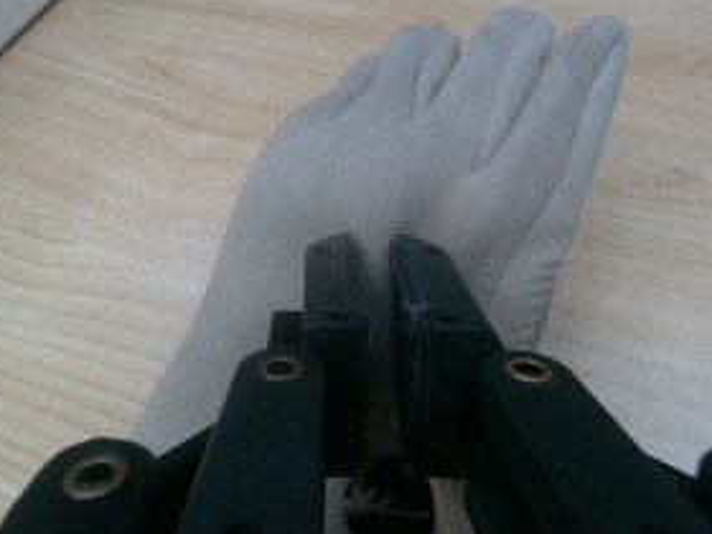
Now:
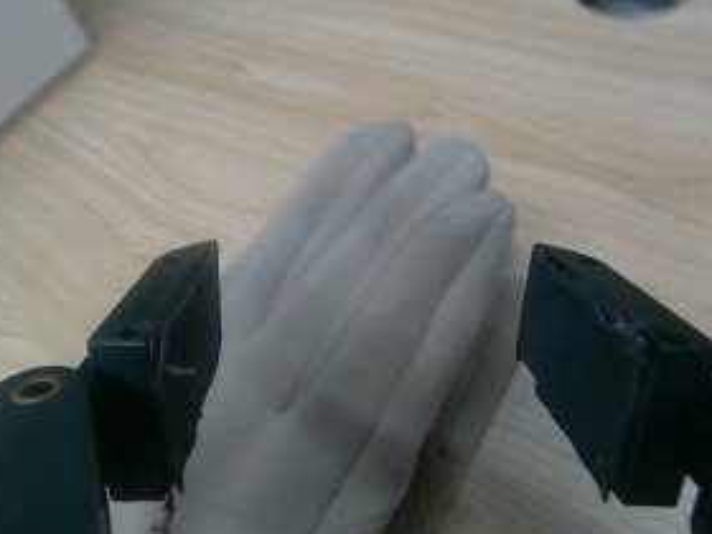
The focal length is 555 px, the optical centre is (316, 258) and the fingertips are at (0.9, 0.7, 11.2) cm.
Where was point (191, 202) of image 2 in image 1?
[229, 108]
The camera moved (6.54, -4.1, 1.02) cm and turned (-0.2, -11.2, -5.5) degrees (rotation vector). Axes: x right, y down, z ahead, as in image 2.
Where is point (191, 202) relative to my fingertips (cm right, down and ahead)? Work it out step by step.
In image 1: (229, 108)
Lens distortion: small
Corrected for the turn = (229, 108) rotated by (0.2, 11.2, 5.5) degrees = (353, 105)
Disparity in x = 353 − 191 = 162 px
Pixels from centre = 353 − 316 = 37 px
Depth = (focal length × move right − pixels from centre × move ahead) / disparity = (555 × 6.54 − 37 × 1.02) / 162 = (3629.7 − 37.74) / 162 = 3591.96 / 162 = 22.2 cm
Right of the camera = (x − centre x) × depth / focal length = (191 − 316) × 22.2 / 555 = -5.0 cm
Down from the camera = (y − centre y) × depth / focal length = (202 − 258) × 22.2 / 555 = -2.2 cm
From the fingertips = (right, down, depth) − fingertips = (-5.0, -2.2, 22.2) − (0.9, 0.7, 11.2) = (-5.9, -2.9, 11.0) cm
Would closing now pinch that exact spot? no
